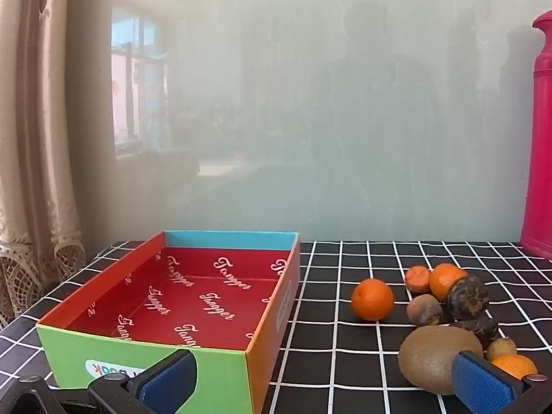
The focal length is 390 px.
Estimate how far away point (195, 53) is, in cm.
54.6
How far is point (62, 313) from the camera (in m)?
0.253
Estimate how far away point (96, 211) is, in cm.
64.0
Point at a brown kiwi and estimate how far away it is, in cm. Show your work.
Location: (428, 352)
Endpoints: (414, 385), (457, 327)
Apparent size = √((457 - 414)² + (385 - 327)²) = 72 px
Real size ≈ 5.0 cm
Distance from the camera = focal length · real size / apparent size = 390 · 5.0 / 72 = 27.1 cm
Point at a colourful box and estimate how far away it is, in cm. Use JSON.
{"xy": [217, 293], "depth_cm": 41.0}
